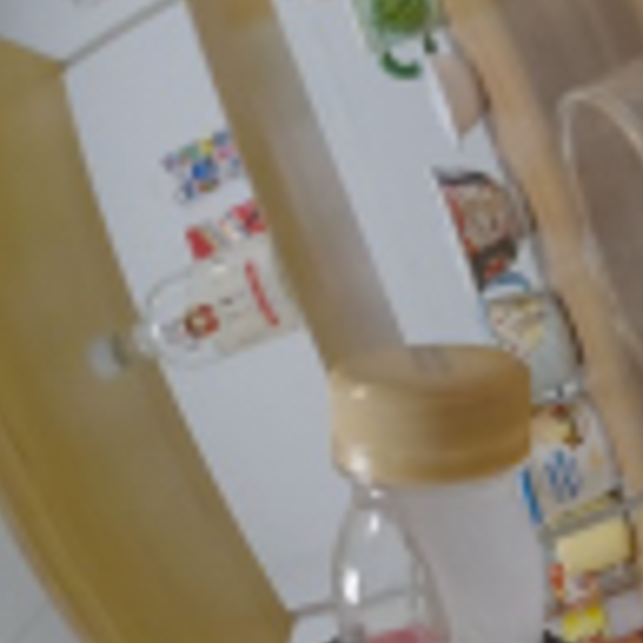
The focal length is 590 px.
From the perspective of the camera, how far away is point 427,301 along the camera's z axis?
2.027 metres

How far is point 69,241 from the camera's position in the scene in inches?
13.85

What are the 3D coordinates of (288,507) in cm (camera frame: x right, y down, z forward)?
(-14.9, 73.7, 223.9)

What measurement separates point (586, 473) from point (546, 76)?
422 mm

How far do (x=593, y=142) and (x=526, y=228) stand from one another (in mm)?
508

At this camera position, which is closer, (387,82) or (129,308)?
(129,308)

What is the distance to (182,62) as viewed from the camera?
2044 millimetres

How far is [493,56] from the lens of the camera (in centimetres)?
44.3

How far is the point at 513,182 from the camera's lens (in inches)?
22.94

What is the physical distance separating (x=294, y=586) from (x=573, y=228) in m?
1.922

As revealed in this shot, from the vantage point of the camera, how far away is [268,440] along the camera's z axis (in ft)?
7.244

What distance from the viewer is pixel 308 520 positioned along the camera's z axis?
2233 mm

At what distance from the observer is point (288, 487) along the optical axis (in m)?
2.225

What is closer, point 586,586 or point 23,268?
point 23,268

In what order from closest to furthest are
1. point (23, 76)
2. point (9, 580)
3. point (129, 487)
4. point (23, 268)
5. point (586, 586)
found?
1. point (23, 268)
2. point (129, 487)
3. point (23, 76)
4. point (586, 586)
5. point (9, 580)

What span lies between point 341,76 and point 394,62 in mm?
1453

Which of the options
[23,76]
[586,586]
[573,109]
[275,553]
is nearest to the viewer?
[573,109]

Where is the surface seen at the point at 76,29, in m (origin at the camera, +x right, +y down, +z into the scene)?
(-1.112, -1.250, 2.101)

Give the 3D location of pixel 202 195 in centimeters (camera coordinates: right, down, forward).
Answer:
(-45.5, -46.8, 210.5)

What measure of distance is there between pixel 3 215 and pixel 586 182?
0.296 m

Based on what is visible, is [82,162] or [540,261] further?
[540,261]

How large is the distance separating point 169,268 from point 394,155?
3.068ft

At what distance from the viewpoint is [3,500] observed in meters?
0.221
